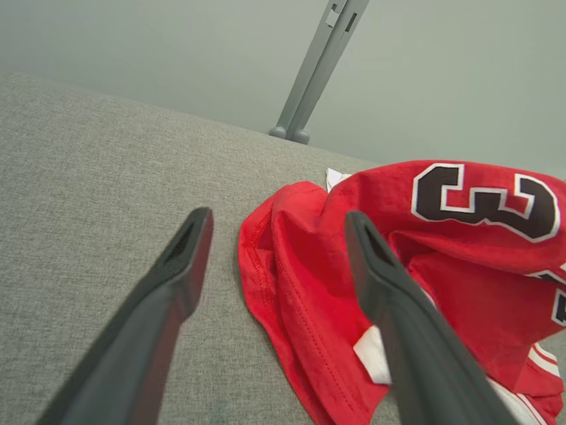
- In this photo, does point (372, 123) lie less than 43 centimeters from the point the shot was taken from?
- nope
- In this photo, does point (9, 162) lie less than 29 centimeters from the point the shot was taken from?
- yep
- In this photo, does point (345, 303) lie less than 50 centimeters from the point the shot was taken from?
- yep
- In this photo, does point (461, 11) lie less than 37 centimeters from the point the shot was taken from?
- nope
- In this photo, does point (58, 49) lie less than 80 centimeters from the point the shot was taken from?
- yep
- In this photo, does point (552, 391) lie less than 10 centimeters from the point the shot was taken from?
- nope
